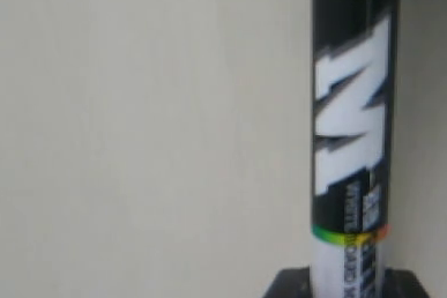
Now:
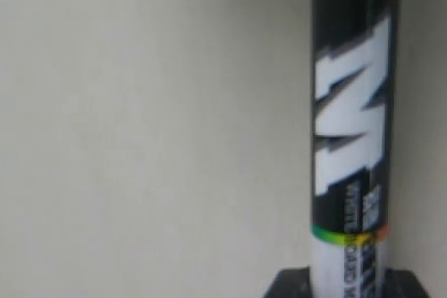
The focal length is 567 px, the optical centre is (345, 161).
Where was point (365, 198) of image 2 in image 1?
moved
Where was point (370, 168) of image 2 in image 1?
moved
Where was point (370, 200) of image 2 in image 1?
moved
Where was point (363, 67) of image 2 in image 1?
moved
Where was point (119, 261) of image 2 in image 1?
[215, 11]
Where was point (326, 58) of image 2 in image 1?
moved
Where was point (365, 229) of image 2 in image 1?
moved
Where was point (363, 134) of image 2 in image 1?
moved
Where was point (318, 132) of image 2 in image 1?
moved
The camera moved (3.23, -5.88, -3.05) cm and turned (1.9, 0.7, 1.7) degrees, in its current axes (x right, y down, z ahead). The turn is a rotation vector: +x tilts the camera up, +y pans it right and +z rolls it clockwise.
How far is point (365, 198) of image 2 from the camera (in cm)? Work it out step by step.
Match in image 1: it moved, so can't triangulate
Estimated depth ≈ 9.4 cm
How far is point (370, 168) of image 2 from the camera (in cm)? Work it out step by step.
Match in image 1: it moved, so can't triangulate
Estimated depth ≈ 9.2 cm
